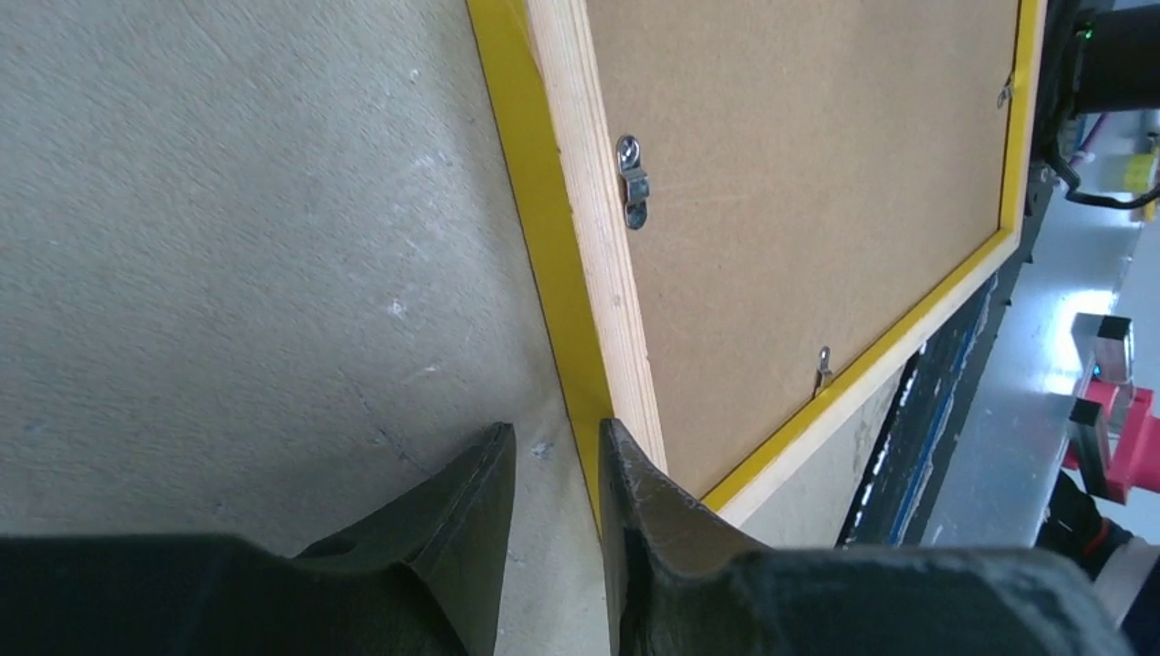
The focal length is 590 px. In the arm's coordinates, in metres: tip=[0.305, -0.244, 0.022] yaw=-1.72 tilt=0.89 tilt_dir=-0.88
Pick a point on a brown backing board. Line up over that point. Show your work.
Brown backing board: at (811, 115)
Spot straight below the gripper: (530, 419)
Offset right in the image ≈ 0.120 m
Offset up in the image ≈ 0.090 m
Image right, in the arm's axes = (cos(yaw), sin(yaw)) = (cos(-1.72), sin(-1.72)) = (-0.149, -0.989)
Image up, in the arm's axes = (-sin(yaw), cos(yaw)) = (0.989, -0.149)
Move = offset right × image right + offset up × image up = 0.120 × (-0.149, -0.989) + 0.090 × (0.989, -0.149) = (0.071, -0.132) m
Goal = tip + move = (0.305, -0.244) + (0.071, -0.132) = (0.376, -0.376) m
Length of the move = √(0.071² + (-0.132)²) = 0.150 m
Lined up to begin with (within 0.02 m)? 0.150 ≥ 0.02, so no
